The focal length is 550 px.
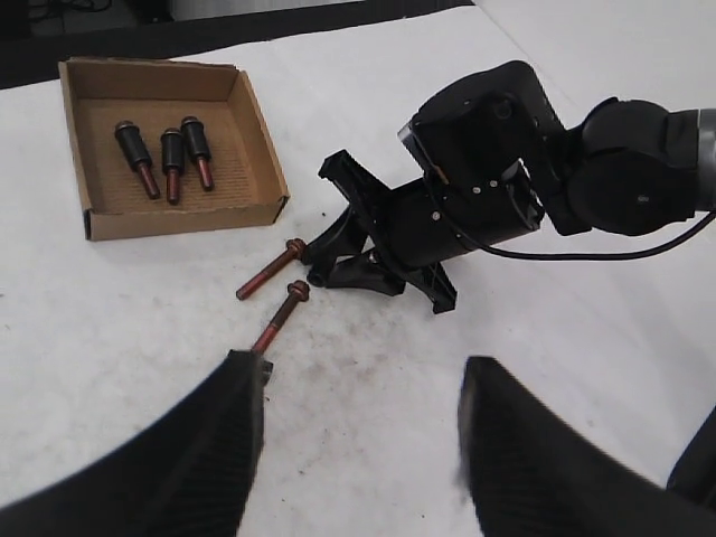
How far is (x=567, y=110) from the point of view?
0.767 m

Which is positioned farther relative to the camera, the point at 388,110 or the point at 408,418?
the point at 388,110

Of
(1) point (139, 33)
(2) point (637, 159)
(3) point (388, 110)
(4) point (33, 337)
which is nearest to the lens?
(2) point (637, 159)

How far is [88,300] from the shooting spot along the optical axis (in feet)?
1.301

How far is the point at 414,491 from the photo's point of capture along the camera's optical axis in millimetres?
404

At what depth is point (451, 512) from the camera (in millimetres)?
406

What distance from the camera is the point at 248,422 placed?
105 mm

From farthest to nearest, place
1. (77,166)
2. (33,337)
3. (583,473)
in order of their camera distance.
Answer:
(77,166) → (33,337) → (583,473)

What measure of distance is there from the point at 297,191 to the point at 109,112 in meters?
0.177

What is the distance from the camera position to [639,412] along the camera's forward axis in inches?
20.47

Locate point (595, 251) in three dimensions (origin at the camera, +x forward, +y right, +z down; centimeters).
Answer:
(62.5, 26.6, 0.8)

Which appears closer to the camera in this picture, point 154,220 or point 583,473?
point 583,473

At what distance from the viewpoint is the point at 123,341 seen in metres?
0.390

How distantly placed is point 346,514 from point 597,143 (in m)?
0.287

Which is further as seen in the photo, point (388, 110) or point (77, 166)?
point (388, 110)

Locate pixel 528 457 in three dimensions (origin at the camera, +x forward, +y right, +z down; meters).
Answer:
(0.081, 0.025, 0.031)

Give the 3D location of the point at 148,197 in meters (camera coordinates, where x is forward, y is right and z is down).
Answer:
(0.457, -0.173, -0.039)

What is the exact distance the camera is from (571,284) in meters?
0.582

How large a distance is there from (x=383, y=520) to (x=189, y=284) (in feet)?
0.731

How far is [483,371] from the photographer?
0.106 metres

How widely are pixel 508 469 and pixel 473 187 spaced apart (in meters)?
0.267

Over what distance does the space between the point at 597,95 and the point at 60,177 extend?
656 millimetres
